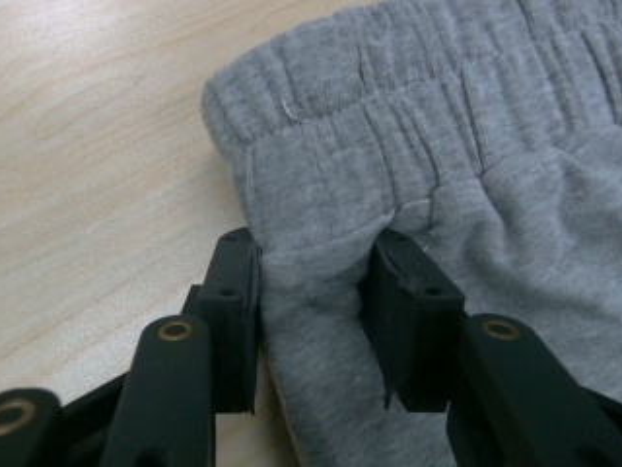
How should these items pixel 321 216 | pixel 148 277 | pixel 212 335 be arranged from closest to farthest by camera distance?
1. pixel 212 335
2. pixel 321 216
3. pixel 148 277

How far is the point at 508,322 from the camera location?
0.070 metres

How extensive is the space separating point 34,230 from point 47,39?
0.066 metres

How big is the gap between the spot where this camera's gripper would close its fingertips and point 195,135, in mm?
53

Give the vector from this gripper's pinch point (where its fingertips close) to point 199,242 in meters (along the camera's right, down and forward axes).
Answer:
(-0.033, -0.004, 0.003)

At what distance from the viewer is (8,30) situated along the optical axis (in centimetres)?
12.9

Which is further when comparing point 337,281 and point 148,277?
point 148,277

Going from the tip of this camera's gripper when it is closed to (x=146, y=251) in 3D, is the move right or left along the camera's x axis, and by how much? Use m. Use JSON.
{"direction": "left", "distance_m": 0.047}

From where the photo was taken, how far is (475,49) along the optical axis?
10.2 cm

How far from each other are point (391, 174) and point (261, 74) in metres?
0.035

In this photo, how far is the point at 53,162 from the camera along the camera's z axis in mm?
117

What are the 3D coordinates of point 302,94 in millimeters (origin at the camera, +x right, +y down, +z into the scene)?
(-2, -30, 90)

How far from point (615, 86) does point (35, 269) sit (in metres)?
0.154

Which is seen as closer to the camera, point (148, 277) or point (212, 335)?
point (212, 335)

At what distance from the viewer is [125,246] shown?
11.3cm

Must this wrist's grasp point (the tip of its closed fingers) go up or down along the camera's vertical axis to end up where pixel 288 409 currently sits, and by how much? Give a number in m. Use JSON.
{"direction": "down", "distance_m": 0.029}

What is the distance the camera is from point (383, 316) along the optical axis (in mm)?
83

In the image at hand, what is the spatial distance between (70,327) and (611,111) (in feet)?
0.477

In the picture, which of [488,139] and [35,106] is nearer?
[488,139]

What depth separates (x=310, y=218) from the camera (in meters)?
0.088

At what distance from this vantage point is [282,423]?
10.3cm

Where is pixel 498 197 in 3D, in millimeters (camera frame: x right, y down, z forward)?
(42, -8, 98)

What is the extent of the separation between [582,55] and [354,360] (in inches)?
3.60

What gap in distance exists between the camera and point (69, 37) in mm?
131

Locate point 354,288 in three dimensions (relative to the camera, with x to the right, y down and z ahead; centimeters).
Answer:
(0.9, 1.2, 9.2)

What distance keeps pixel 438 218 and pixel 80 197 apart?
96 millimetres

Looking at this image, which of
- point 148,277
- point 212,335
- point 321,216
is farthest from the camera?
point 148,277
